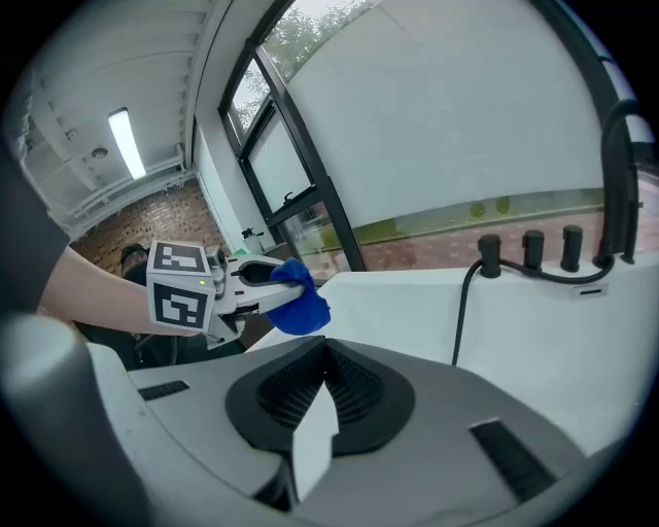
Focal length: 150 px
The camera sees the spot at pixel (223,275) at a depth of 6.7 in.
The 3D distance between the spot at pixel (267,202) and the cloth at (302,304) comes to 64.2 in.
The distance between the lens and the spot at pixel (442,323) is 12.5 in.
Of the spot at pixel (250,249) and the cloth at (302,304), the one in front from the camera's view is the cloth at (302,304).
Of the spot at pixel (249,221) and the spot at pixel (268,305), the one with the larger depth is the spot at pixel (249,221).
